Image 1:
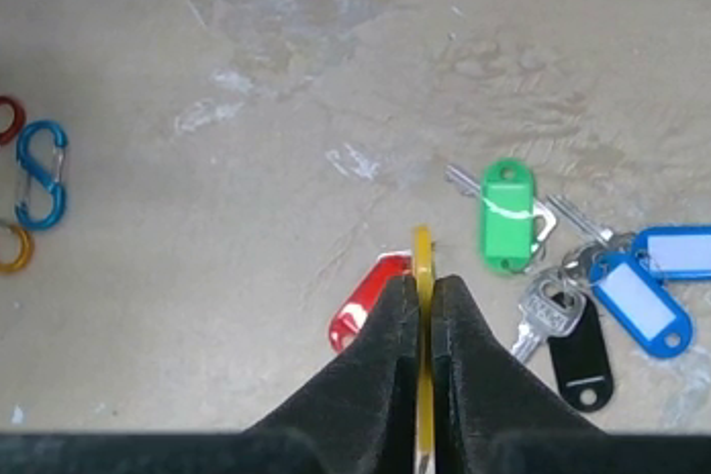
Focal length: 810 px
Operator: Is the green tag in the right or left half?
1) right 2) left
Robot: 1)
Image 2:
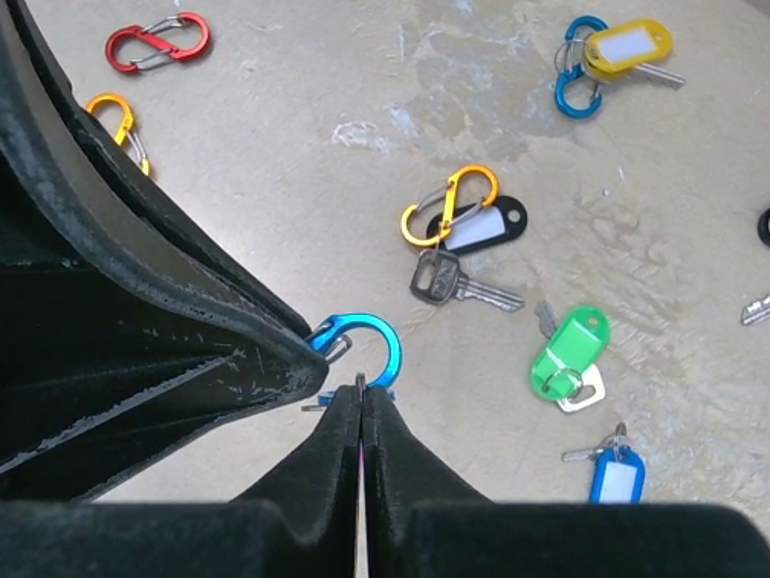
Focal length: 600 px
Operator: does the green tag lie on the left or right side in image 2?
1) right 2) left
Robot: 1)
